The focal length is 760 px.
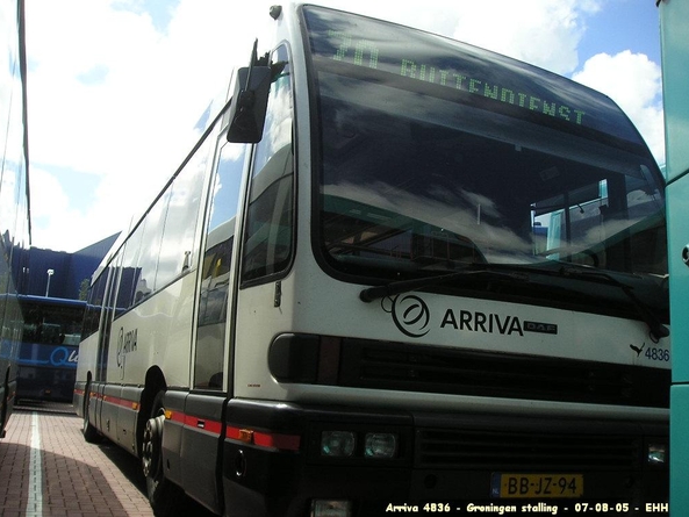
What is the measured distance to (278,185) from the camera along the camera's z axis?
13.3 feet

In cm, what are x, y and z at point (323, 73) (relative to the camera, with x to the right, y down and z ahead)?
(-11, -101, 416)

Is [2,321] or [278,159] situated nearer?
[278,159]

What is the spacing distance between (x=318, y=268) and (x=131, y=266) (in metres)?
5.98

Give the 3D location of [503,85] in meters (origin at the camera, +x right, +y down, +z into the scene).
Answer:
(0.98, -1.07, 4.69)

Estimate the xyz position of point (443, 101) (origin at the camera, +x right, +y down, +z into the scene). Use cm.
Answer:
(57, -90, 437)

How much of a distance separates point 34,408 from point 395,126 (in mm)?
23120

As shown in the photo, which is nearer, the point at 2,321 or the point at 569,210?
the point at 569,210

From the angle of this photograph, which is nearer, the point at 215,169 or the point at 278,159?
the point at 278,159

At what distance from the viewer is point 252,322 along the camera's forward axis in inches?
155

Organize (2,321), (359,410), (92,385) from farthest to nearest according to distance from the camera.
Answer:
(92,385), (2,321), (359,410)

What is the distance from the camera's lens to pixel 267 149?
427 cm

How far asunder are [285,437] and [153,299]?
3.59 m

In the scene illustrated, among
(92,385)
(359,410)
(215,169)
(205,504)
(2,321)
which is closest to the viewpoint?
(359,410)

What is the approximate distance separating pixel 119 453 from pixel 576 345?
881 centimetres

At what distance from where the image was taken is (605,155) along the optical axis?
4807 millimetres

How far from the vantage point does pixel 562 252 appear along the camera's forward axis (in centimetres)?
419

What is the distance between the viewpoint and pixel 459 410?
3.75 m

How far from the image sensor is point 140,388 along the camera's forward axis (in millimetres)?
6615

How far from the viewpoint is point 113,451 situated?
11.4 meters

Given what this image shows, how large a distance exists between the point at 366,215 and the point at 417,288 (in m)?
0.46

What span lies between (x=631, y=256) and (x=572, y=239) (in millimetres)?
402

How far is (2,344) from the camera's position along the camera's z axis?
26.8 ft
